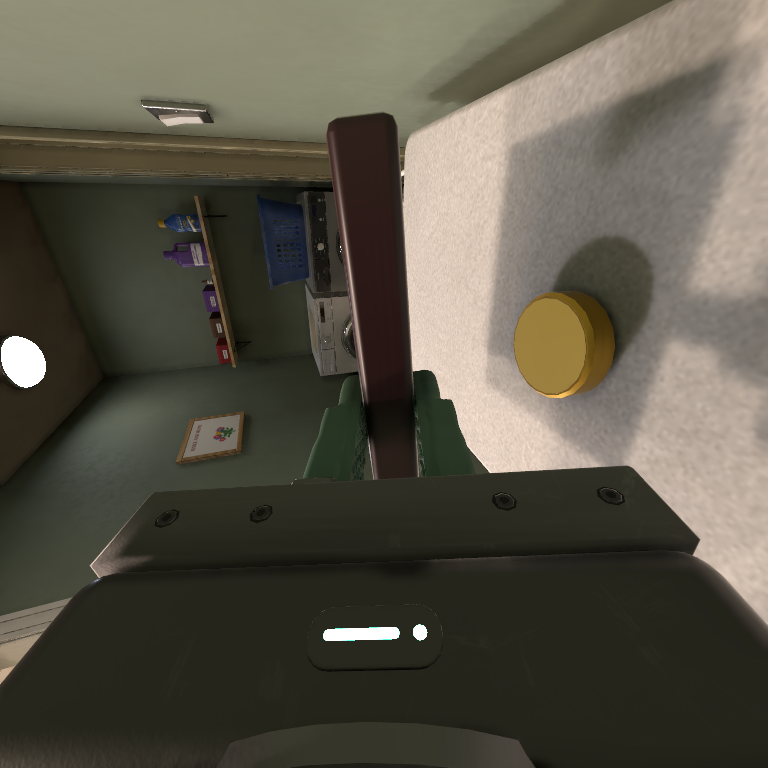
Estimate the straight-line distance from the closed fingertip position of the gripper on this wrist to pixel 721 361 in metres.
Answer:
0.169

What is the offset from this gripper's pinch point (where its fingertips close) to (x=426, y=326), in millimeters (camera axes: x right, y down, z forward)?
(61, -91, 345)

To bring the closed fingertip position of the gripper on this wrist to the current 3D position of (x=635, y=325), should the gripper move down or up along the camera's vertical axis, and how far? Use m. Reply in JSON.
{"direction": "up", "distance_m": 0.040}

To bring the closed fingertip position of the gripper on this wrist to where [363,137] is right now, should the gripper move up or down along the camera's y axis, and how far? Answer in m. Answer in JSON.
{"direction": "up", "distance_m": 0.072}

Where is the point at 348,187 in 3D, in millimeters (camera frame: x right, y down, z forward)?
(-11, -58, 99)

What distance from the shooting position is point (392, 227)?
4.09 inches

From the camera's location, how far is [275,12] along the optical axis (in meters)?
0.266

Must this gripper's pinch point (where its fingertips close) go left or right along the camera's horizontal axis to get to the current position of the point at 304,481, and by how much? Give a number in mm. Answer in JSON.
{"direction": "left", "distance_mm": 25}

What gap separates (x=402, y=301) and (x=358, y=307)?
0.050ft

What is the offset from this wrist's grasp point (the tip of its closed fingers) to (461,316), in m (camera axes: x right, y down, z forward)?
(0.091, -0.085, 0.244)

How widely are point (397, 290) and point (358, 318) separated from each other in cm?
1.7

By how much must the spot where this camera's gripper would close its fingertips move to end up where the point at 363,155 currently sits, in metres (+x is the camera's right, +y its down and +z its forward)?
(-0.009, -0.068, -0.068)

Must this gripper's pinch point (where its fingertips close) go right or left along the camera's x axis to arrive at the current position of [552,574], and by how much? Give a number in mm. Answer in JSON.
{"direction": "right", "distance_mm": 23}

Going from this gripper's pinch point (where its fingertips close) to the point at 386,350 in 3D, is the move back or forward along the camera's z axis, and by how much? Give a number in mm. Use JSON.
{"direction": "back", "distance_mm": 42}

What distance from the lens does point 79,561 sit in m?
1.274

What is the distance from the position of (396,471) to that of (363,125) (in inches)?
4.85

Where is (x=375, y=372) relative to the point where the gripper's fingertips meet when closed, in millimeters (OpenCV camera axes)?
(-6, -8, -38)

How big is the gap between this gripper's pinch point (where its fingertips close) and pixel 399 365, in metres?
0.041

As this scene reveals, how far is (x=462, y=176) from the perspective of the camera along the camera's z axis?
1.196 feet

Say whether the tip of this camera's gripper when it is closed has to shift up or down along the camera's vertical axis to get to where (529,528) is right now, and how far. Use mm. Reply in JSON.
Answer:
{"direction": "down", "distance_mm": 23}
